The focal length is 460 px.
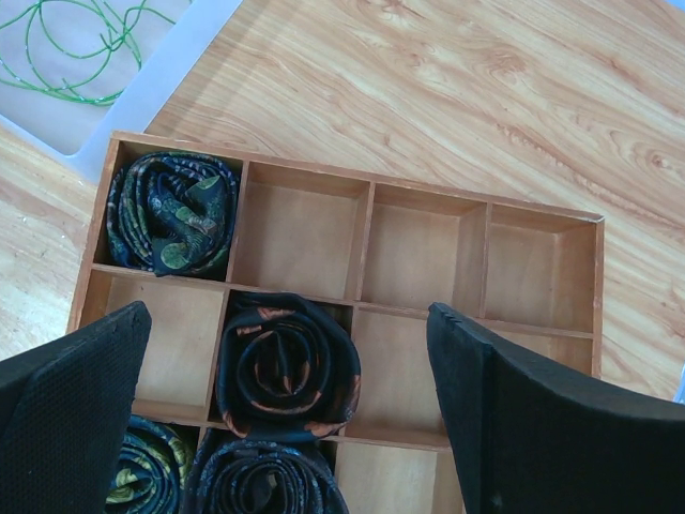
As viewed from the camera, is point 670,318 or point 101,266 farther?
point 670,318

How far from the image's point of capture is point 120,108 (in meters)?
0.280

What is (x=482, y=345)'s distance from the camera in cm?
11.0

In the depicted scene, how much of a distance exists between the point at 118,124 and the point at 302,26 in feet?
0.564

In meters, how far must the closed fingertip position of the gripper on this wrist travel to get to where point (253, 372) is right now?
0.141

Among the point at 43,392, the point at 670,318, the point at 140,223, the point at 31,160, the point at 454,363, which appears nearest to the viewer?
the point at 43,392

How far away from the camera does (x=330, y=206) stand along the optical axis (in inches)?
13.74

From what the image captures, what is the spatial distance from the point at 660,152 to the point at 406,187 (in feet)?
0.849

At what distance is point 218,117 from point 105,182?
10.6 centimetres

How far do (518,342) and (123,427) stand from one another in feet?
0.964

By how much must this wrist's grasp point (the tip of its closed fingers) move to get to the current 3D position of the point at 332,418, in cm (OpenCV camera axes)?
(1.1, 7.3, 11.3)

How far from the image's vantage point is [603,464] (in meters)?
0.066

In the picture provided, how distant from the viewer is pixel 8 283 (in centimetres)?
29.9

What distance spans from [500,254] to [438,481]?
0.573 feet

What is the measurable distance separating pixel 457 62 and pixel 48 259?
355 mm

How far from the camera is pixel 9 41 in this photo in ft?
1.052

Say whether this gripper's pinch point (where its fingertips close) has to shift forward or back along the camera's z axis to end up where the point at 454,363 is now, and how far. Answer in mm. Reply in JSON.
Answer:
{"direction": "back", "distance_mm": 21}

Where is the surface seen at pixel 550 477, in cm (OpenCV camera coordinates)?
(3.5, 3.7, 7.9)

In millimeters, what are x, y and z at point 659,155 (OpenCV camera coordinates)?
(275, -88, 419)

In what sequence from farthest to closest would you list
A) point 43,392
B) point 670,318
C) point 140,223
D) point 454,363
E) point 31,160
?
point 670,318 → point 31,160 → point 140,223 → point 454,363 → point 43,392

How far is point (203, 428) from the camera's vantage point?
0.877 ft

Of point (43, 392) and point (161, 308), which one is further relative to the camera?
point (161, 308)

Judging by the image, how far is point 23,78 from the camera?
31.9 centimetres

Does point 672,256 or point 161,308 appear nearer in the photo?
point 161,308

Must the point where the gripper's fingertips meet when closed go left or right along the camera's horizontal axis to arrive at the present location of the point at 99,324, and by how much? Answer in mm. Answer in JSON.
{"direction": "left", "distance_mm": 46}

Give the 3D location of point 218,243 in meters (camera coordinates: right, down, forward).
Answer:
(-0.075, -0.008, 0.273)

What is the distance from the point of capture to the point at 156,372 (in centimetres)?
30.7
